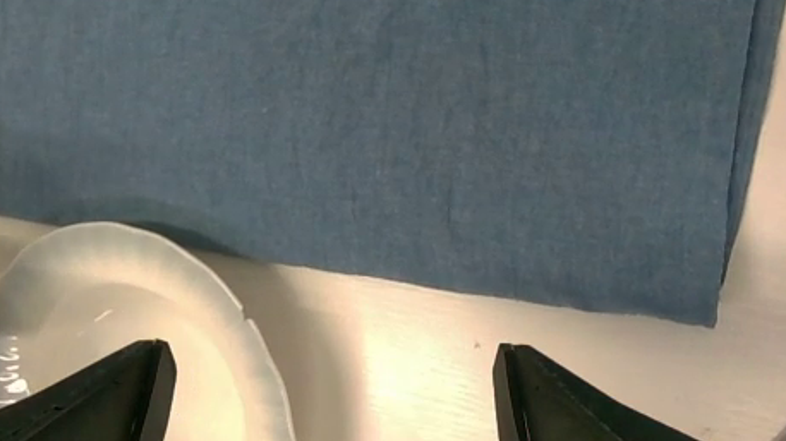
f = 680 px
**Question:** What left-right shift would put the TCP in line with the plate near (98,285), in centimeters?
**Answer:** 14 cm left.

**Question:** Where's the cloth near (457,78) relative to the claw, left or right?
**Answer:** Right.

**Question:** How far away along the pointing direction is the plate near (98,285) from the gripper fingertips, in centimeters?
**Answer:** Around 15 cm.

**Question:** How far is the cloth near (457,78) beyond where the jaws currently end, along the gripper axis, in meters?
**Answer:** Around 0.16 m.

